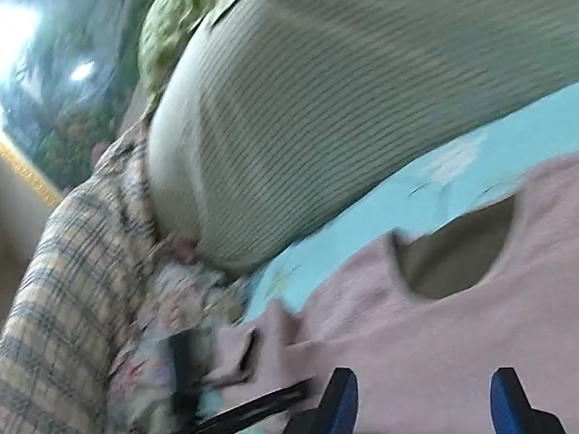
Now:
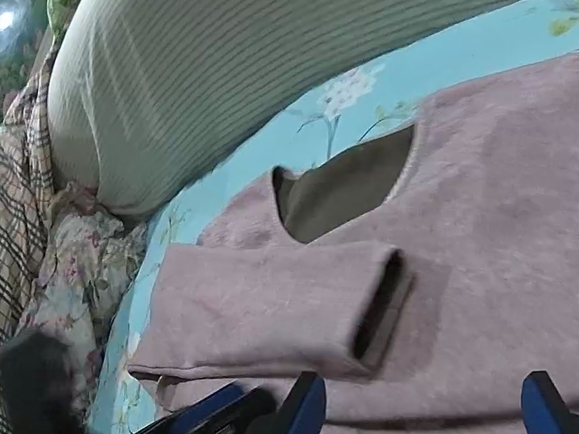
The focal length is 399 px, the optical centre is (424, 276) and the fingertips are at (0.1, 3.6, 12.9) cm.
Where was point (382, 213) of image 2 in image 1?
[498, 274]
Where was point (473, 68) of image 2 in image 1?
[566, 140]
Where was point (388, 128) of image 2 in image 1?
[497, 195]
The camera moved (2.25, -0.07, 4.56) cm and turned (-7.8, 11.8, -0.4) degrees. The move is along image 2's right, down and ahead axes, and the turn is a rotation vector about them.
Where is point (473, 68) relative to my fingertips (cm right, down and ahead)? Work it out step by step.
Same point in image 1: (566, 140)
Lens distortion: too large to triangulate
Estimated depth ≈ 29.0 cm
Right of the camera ≈ 4.0 cm
Down from the camera ≈ -16.8 cm
From the fingertips = (right, down, depth) - fingertips = (4.0, -16.8, 29.0) - (0.1, 3.6, 12.9) = (3.9, -20.4, 16.1) cm
If I closed now, would that point be between the fingertips? no
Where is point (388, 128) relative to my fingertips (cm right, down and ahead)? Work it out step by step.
Same point in image 1: (497, 195)
Lens distortion: too large to triangulate
Estimated depth ≈ 31.5 cm
Right of the camera ≈ -2.9 cm
Down from the camera ≈ -12.3 cm
From the fingertips = (right, down, depth) - fingertips = (-2.9, -12.3, 31.5) - (0.1, 3.6, 12.9) = (-3.0, -15.9, 18.6) cm
If I closed now, would that point be between the fingertips? no
